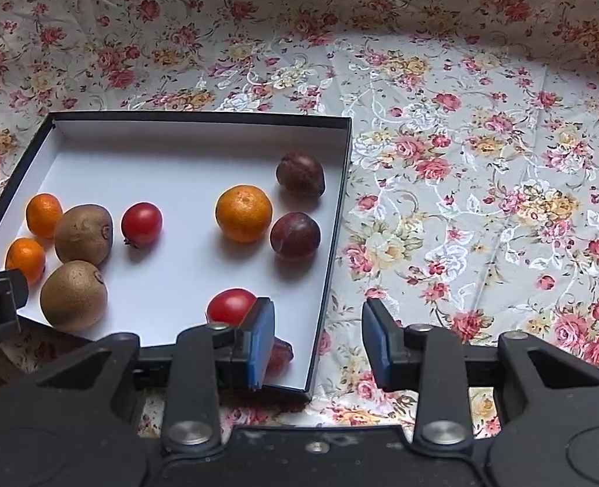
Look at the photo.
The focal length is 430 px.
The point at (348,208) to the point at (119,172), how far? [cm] 21.7 cm
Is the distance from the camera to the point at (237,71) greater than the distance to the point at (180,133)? yes
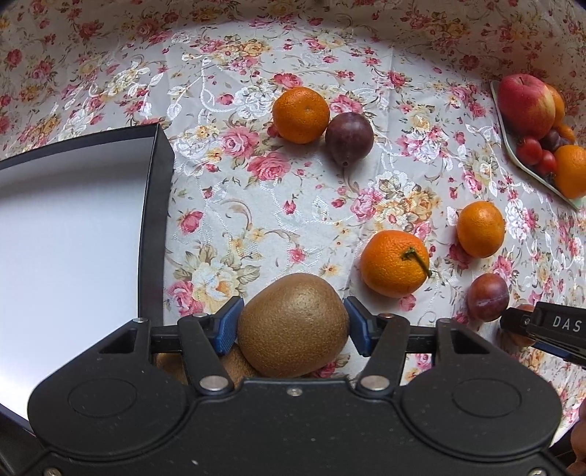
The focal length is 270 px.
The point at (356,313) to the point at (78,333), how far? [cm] 18.3 cm
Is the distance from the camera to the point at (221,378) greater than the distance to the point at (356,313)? no
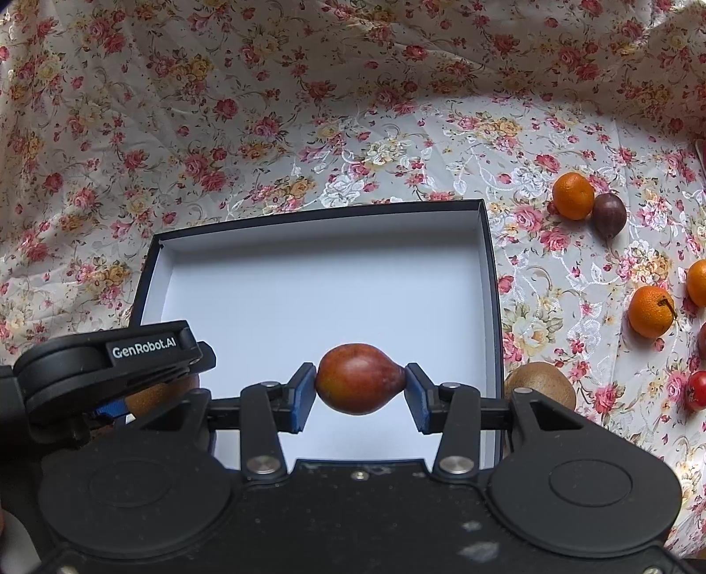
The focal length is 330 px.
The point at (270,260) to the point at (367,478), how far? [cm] 25.4 cm
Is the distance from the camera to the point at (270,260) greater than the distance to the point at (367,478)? yes
